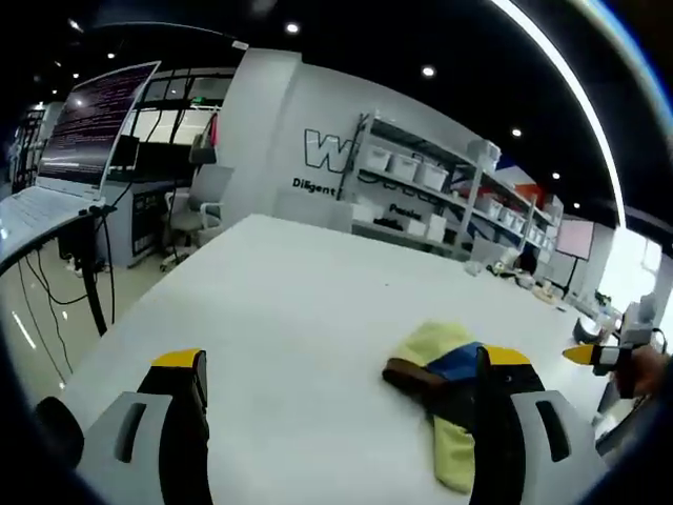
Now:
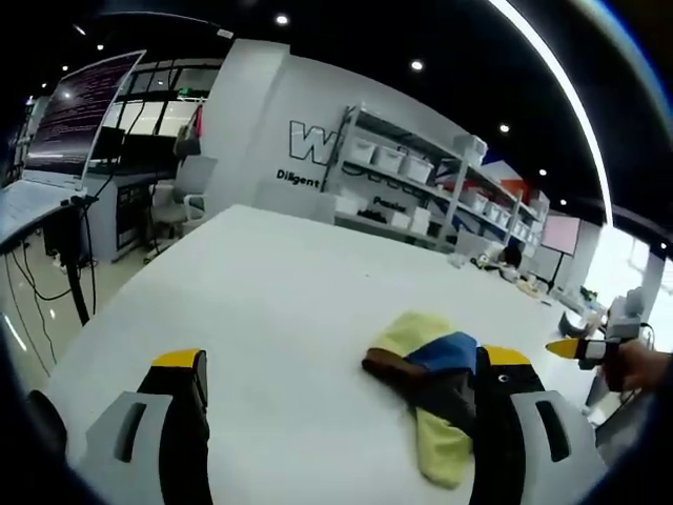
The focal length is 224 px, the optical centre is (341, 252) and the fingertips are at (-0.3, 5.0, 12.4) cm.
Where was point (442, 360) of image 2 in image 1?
[460, 370]
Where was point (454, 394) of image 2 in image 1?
[471, 402]
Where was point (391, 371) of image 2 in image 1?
[411, 381]
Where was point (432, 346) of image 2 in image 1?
[450, 355]
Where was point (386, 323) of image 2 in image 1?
[406, 333]
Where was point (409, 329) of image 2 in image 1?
[429, 339]
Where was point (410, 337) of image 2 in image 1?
[429, 347]
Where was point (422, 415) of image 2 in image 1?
[439, 423]
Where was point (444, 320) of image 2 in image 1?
[462, 329]
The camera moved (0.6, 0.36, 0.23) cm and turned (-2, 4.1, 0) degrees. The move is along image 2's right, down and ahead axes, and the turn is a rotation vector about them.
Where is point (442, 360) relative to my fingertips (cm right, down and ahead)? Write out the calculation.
In image 1: (460, 370)
Lens distortion: too large to triangulate
Depth ≈ 21.5 cm
Right of the camera ≈ 11.5 cm
Down from the camera ≈ 12.3 cm
Offset = (right, down, depth) - fingertips = (11.5, 12.3, 21.5) - (-0.3, 5.0, 12.4) = (11.8, 7.3, 9.1) cm
Between the fingers? no
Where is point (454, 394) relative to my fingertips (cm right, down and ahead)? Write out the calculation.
In image 1: (471, 402)
Lens distortion: too large to triangulate
Depth ≈ 18.1 cm
Right of the camera ≈ 12.2 cm
Down from the camera ≈ 15.2 cm
Offset = (right, down, depth) - fingertips = (12.2, 15.2, 18.1) - (-0.3, 5.0, 12.4) = (12.5, 10.2, 5.7) cm
Between the fingers? no
